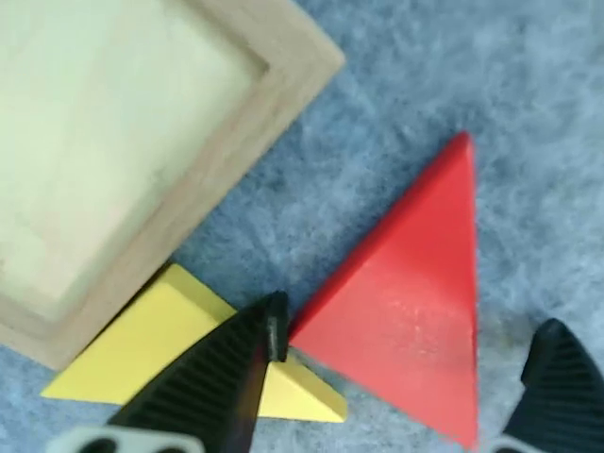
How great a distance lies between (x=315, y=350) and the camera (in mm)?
110

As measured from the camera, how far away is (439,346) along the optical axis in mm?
110

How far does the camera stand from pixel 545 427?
0.257 ft

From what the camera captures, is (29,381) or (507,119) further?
(29,381)

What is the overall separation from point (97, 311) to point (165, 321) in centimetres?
2.0

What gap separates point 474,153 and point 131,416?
86 mm

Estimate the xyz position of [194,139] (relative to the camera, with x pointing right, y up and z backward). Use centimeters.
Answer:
(-2.6, 1.9, -9.2)

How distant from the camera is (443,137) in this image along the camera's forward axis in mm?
91

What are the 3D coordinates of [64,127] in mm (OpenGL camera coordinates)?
(-54, 21, -93)

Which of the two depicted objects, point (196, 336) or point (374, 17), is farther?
point (196, 336)

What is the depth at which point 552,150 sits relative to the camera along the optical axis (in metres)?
0.091

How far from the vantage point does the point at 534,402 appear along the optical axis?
0.274 ft

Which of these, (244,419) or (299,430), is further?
(299,430)

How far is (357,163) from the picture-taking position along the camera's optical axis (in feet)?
0.314

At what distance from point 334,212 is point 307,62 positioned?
0.037 m

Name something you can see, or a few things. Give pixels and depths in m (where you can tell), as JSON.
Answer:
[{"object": "red triangle", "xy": [426, 255], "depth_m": 0.097}, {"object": "yellow triangle", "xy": [170, 349]}]

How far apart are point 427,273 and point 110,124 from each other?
77 mm

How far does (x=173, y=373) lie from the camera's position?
0.089 meters
